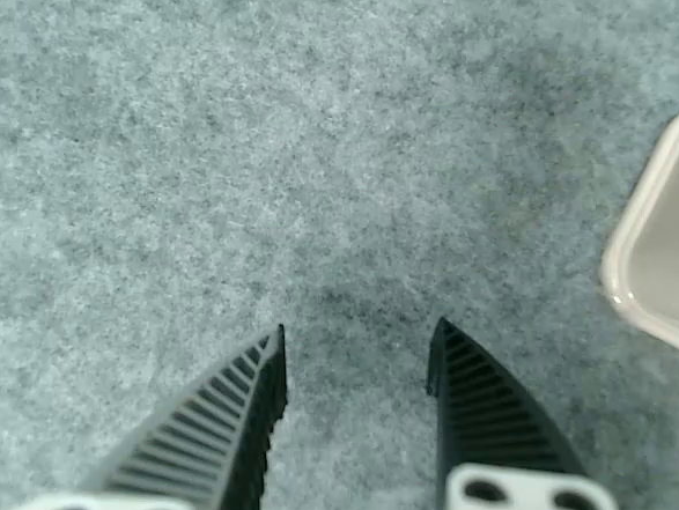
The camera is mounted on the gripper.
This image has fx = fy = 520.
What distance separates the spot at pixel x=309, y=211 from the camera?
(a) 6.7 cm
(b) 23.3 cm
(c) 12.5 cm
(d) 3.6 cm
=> (c)
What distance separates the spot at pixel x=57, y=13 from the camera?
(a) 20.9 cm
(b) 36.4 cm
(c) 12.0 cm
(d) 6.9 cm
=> (c)
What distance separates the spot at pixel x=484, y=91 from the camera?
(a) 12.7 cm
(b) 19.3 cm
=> (a)
